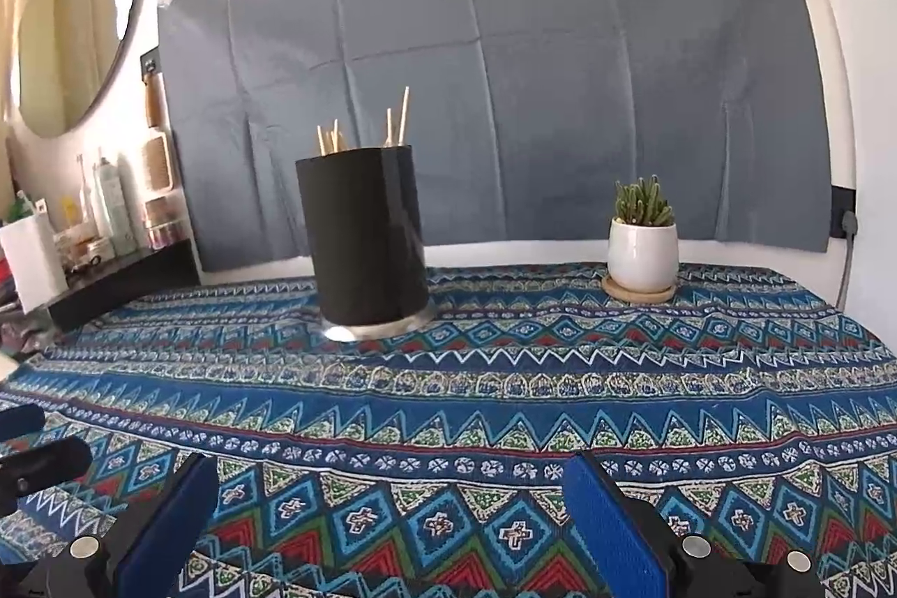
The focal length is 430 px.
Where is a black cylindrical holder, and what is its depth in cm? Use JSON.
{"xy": [364, 235], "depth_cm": 35.0}
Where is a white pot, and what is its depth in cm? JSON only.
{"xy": [643, 249], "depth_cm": 34.9}
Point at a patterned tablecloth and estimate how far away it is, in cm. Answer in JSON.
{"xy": [524, 402], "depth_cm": 25.5}
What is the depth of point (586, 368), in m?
0.27
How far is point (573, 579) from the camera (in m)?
0.14
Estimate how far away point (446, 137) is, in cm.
56.7
